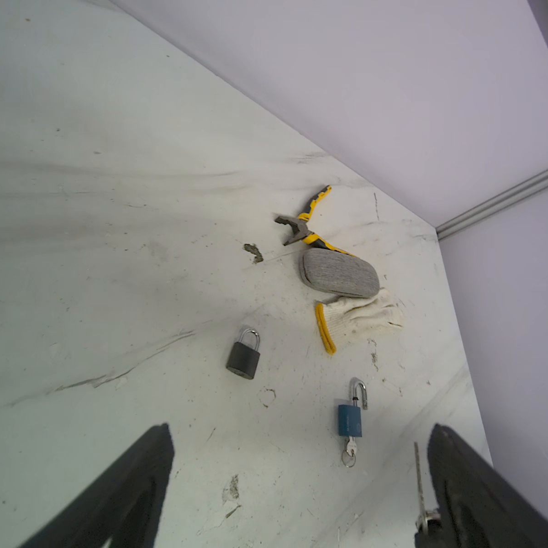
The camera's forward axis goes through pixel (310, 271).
Question: Give the vector from the gripper fingertips to the white work glove in m, in the camera frame with x right, y down, z forward.
Answer: (0.070, 0.018, 0.376)

